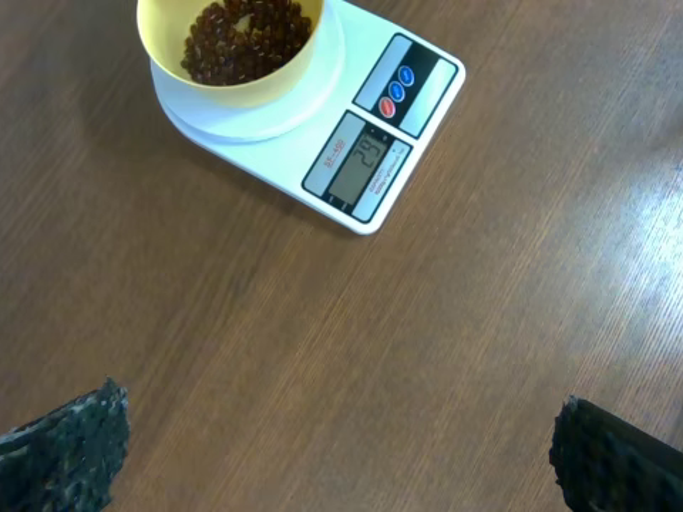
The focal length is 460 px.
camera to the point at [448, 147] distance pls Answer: I'd say 13.7 in.
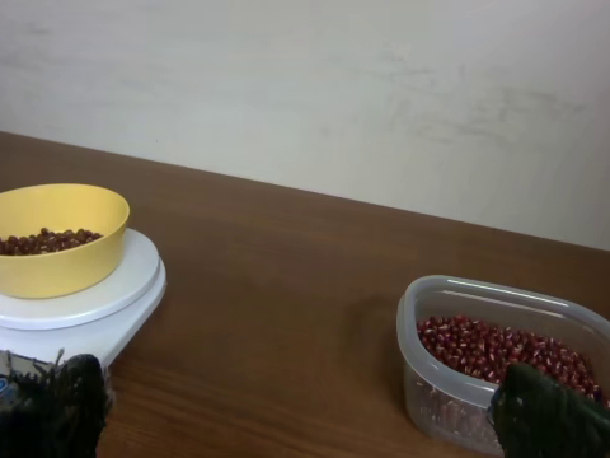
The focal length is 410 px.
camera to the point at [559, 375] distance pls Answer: I'd say 11.5 in.
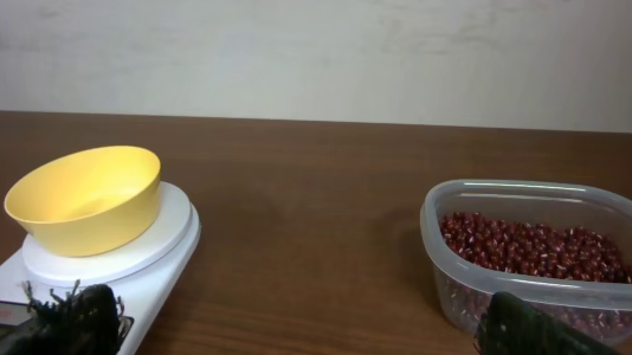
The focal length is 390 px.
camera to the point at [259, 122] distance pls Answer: I'd say 24.8 in.
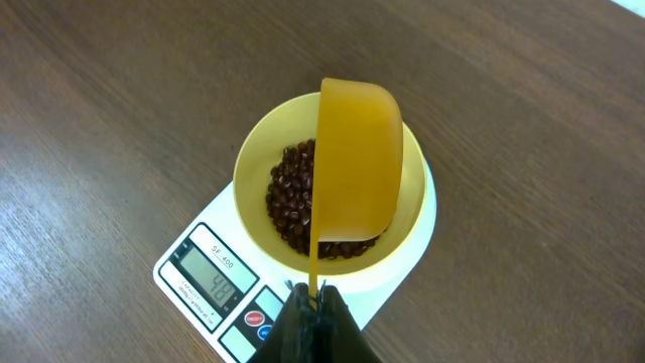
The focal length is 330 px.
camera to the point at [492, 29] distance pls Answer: I'd say 12.9 in.
